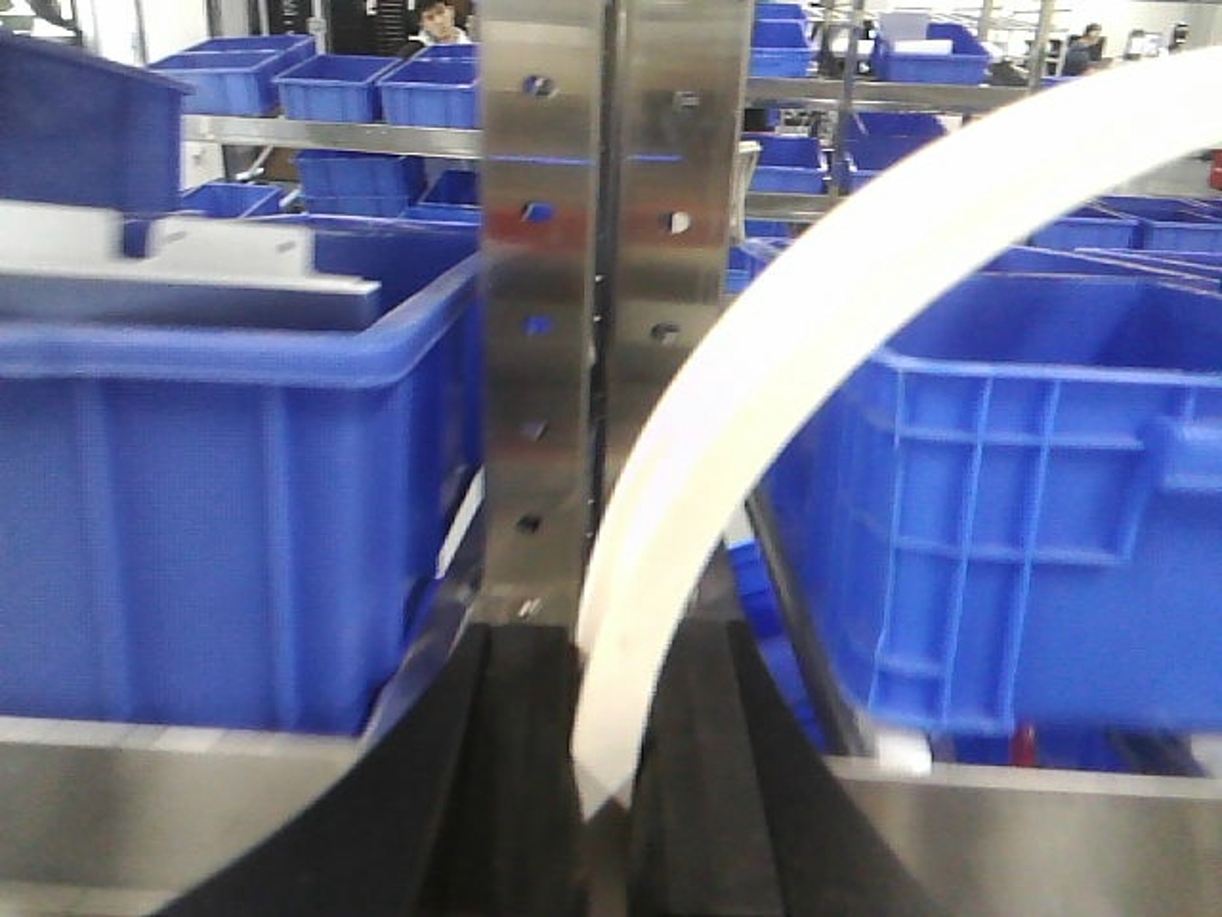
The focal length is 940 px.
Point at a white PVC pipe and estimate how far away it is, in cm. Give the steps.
Position in the image: (800, 325)
Edge pixels: (581, 651), (1120, 67)
Apparent span = √((1120 − 581)² + (651 − 67)²) = 795 px
Real span ≈ 7.9 cm
Distance = focal length × real span ÷ apparent span = 940 × 7.9 ÷ 795 = 9.3 cm
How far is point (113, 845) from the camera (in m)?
0.371
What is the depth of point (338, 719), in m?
0.390
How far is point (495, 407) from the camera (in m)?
0.444
